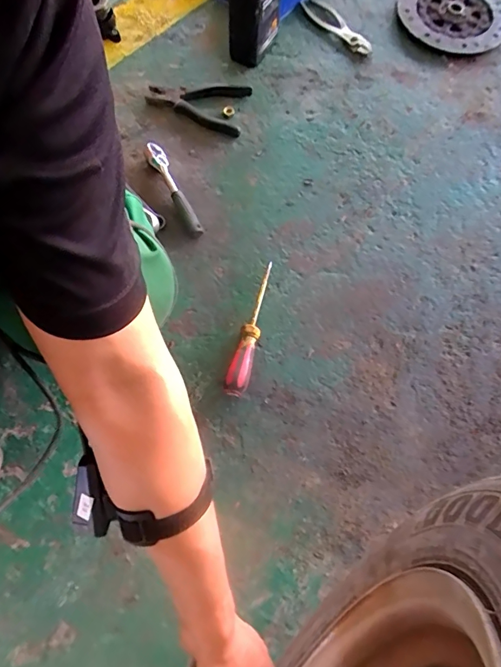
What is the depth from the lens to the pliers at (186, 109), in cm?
75.8
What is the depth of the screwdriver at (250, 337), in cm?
62.4
